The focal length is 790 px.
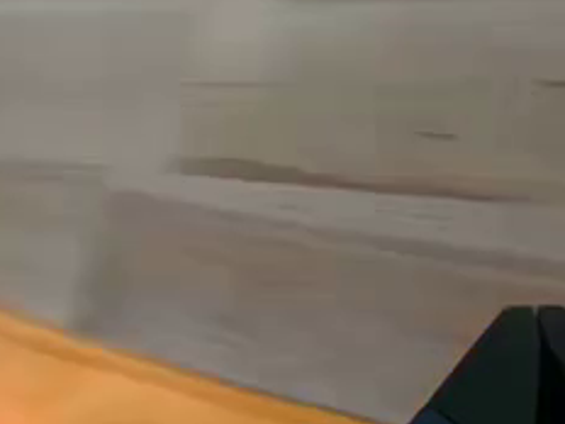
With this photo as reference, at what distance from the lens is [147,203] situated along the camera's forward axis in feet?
0.713

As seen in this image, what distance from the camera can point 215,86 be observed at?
213mm

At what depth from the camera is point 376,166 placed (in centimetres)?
17.8

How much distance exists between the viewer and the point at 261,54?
8.11 inches

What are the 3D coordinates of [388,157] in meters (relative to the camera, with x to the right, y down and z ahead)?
(0.024, -0.012, 0.176)

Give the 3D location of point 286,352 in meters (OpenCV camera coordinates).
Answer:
(0.002, 0.031, 0.180)

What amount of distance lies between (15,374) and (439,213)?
0.126 m

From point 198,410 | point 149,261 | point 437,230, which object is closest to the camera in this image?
point 437,230

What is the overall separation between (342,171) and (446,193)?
2.8 cm

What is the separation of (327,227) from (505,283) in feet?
0.150

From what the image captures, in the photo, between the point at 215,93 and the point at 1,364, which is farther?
the point at 1,364

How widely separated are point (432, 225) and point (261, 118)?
5.7 centimetres

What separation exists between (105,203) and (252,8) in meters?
0.065

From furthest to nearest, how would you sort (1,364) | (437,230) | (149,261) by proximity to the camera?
(1,364)
(149,261)
(437,230)

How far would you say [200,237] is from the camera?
0.203 meters

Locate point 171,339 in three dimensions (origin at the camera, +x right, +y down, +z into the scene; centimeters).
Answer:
(-2.5, 3.1, 20.1)

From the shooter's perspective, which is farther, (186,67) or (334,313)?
(186,67)

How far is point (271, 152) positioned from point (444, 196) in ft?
0.161

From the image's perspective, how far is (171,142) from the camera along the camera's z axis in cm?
21.8

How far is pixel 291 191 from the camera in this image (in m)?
0.190

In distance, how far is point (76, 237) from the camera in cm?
23.0

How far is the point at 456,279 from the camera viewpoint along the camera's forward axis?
0.522 ft

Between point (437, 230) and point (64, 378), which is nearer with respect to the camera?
point (437, 230)
